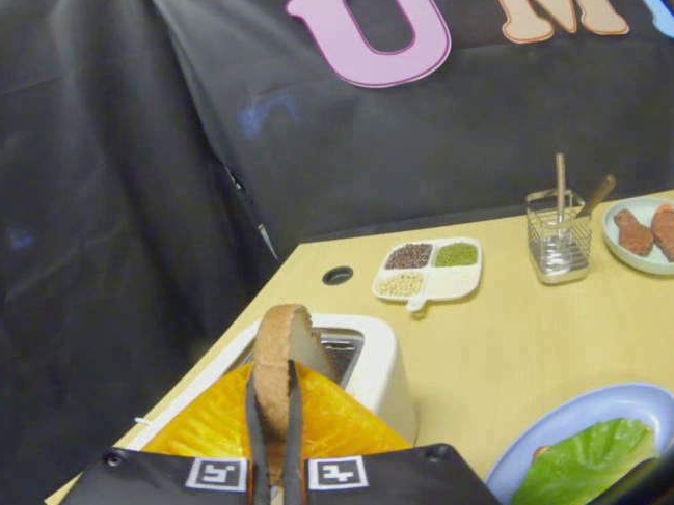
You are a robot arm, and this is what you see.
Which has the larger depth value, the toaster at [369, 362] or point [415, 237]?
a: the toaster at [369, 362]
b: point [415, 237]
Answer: b: point [415, 237]
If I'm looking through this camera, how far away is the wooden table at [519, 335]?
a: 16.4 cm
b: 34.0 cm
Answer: b: 34.0 cm
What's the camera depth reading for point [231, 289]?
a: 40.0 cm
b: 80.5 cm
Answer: b: 80.5 cm
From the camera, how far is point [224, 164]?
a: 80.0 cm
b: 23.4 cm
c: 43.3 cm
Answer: a: 80.0 cm
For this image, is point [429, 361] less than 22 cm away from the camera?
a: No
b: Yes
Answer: a: No
